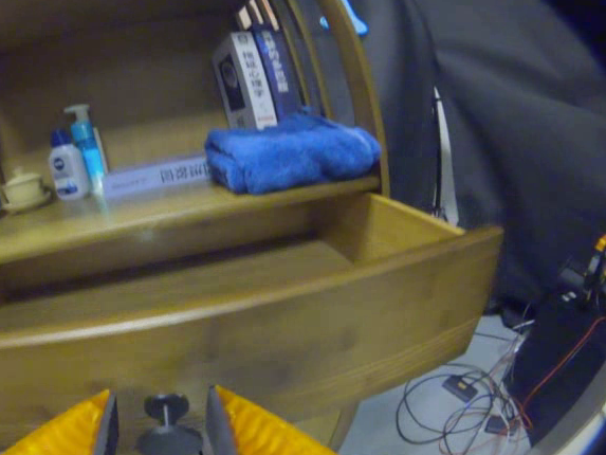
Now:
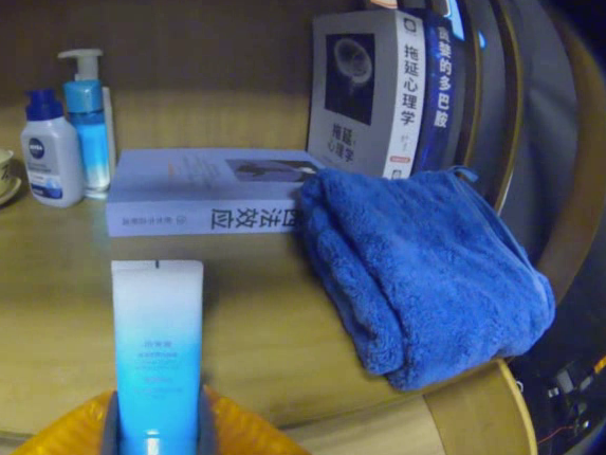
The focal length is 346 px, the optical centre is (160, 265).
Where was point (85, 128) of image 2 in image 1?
[86, 151]
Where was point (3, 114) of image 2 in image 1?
[32, 156]
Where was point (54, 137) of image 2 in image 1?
[69, 154]
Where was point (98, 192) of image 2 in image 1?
[99, 189]
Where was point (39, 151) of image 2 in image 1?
[60, 165]
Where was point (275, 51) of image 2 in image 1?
[192, 86]
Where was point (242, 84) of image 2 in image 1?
[177, 112]
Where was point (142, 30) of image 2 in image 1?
[109, 91]
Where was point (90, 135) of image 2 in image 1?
[90, 156]
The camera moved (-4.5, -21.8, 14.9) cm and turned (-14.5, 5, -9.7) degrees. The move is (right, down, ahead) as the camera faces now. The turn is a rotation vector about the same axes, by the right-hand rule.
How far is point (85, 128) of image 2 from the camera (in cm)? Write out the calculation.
In image 1: (86, 151)
Lens distortion: too large to triangulate
Estimated depth ≈ 31.2 cm
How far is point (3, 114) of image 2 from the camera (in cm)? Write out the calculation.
In image 1: (32, 156)
Lens distortion: too large to triangulate
Estimated depth ≈ 35.5 cm
